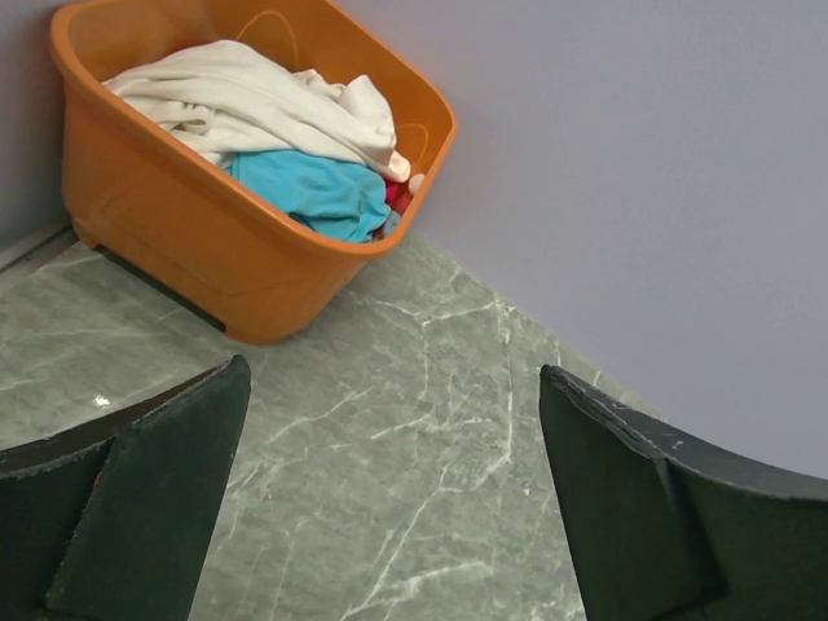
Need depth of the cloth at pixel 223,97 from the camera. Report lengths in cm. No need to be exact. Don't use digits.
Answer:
forty-one centimetres
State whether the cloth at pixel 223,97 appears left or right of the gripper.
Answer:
left
